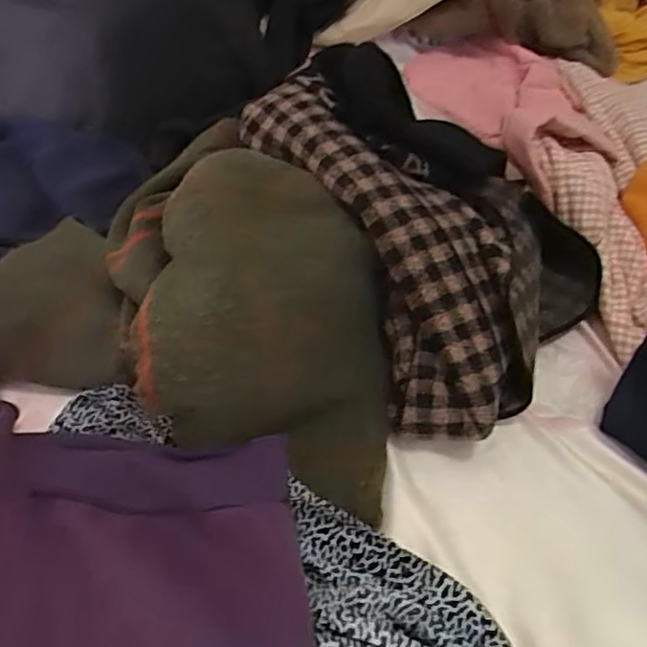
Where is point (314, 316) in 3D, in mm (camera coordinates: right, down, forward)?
(-7, -6, 495)

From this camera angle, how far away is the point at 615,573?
1.556 feet

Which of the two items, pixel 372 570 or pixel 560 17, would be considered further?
pixel 560 17

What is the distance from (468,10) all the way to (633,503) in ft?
2.338

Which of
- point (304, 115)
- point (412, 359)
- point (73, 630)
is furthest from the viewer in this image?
point (304, 115)

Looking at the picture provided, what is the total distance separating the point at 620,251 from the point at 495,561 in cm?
35.8

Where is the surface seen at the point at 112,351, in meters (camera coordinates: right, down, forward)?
(-0.180, 0.024, 0.539)

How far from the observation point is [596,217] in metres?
0.663

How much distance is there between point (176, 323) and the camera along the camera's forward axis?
0.439m

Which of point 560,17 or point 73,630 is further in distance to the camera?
point 560,17

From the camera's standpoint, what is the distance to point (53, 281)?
1.838 ft

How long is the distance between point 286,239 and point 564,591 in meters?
0.338

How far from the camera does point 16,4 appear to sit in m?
0.649

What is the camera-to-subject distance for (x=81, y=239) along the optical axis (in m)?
0.598

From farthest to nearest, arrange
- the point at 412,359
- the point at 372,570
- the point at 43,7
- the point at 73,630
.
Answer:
the point at 43,7
the point at 412,359
the point at 372,570
the point at 73,630

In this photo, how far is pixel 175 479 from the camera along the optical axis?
1.442 feet

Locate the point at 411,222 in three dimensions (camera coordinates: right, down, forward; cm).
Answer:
(7.3, -8.4, 52.6)

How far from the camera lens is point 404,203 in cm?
53.1

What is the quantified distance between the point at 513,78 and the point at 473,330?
567 mm

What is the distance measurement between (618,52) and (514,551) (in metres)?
0.869

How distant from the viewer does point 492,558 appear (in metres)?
0.485

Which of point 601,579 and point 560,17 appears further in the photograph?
point 560,17

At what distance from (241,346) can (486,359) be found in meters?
0.202
